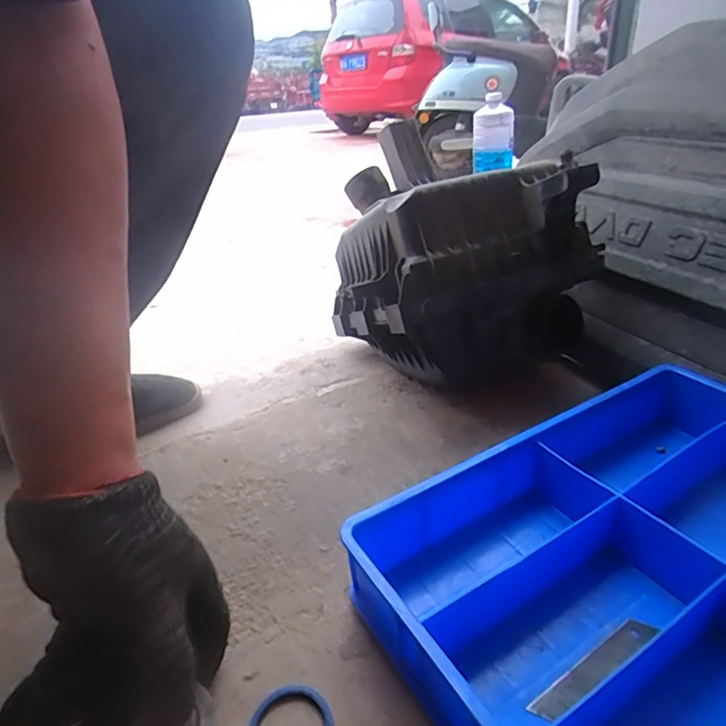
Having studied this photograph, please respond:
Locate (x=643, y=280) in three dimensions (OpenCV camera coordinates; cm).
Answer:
(27.6, -8.1, 50.7)

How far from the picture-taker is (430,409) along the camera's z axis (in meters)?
0.542

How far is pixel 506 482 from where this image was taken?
15.25 inches

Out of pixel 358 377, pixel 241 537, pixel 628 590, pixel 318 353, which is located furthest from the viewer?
pixel 318 353

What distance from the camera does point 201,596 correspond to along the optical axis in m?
0.281

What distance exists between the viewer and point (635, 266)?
1.696ft

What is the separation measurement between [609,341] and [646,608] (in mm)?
296

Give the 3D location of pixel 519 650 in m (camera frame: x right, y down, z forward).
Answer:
(0.093, 0.170, 0.304)

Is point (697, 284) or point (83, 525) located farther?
point (697, 284)

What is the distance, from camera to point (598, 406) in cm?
43.6

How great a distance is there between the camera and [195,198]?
0.447 metres

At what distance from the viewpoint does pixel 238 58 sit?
39.8cm

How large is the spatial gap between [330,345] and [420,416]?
0.746 feet

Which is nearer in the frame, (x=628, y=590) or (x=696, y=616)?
(x=696, y=616)

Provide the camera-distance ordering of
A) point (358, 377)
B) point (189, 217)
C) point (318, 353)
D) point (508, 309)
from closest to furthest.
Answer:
point (189, 217)
point (508, 309)
point (358, 377)
point (318, 353)

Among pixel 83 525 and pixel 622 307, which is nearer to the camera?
pixel 83 525

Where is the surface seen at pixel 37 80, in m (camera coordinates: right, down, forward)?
(-0.164, -0.142, 0.260)

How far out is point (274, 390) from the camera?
59.9 centimetres

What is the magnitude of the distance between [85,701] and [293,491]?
0.682 ft

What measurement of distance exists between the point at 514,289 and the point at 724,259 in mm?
179

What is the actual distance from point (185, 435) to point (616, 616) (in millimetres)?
407

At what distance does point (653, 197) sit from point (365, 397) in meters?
0.353

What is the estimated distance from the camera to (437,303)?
45.2 cm
